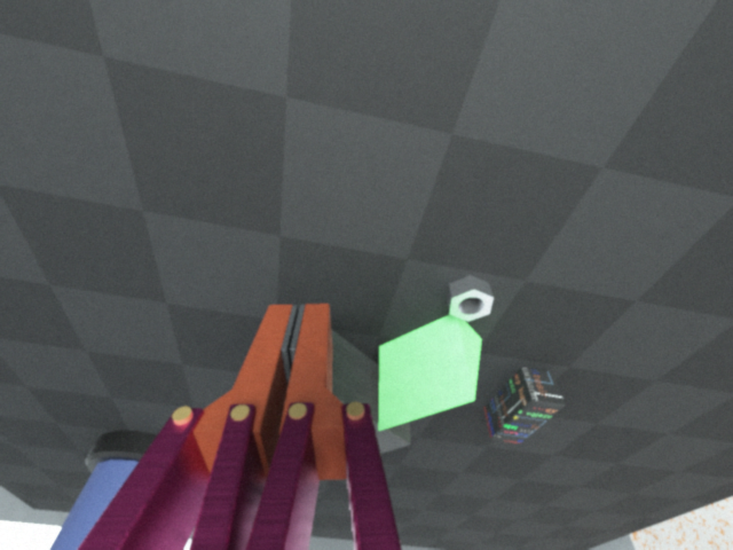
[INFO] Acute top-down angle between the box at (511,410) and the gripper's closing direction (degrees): 77
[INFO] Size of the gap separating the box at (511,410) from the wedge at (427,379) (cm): 3.8
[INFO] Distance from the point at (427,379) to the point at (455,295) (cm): 4.3
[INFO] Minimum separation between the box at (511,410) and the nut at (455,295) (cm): 6.6
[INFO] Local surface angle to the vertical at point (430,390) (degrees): 0
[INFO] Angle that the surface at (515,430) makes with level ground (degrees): 0
